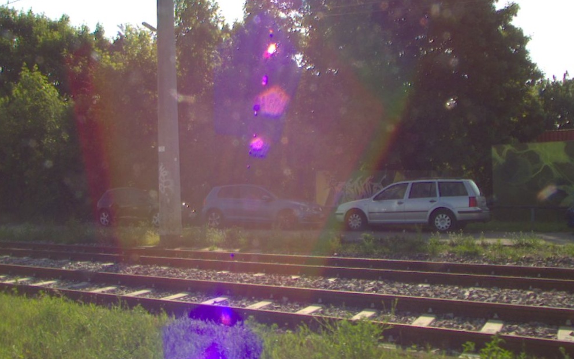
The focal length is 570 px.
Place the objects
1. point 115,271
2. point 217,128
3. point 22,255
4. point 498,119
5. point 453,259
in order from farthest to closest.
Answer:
point 498,119 > point 217,128 > point 22,255 > point 453,259 > point 115,271

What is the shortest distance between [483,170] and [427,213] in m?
28.5

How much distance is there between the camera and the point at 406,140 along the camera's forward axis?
103 ft

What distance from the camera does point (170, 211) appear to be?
13.2 m

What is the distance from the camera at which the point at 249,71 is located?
2312 cm

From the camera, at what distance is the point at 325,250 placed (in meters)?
11.4

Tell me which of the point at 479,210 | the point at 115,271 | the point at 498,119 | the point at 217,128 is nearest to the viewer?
the point at 115,271

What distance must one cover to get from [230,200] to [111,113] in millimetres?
7796

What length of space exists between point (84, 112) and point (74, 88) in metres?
7.81

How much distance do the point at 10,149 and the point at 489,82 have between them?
27.0 metres

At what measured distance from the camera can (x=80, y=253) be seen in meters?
12.9

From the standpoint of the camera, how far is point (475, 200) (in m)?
15.7

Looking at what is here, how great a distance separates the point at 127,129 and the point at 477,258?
20700 millimetres

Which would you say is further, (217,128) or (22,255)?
(217,128)

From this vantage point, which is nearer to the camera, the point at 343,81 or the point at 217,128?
the point at 217,128

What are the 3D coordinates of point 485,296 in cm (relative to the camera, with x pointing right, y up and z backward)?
(229, -130, -679)

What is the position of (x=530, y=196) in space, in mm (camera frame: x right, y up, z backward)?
(9877, -659, -24097)

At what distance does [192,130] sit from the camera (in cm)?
2134

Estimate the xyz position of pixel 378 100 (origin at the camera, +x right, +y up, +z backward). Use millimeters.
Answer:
(4368, 3635, -27936)

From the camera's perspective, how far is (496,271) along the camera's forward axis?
903 centimetres

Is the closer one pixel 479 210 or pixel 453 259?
pixel 453 259

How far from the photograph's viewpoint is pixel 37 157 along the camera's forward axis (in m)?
25.5

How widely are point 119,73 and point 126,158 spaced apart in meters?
3.41
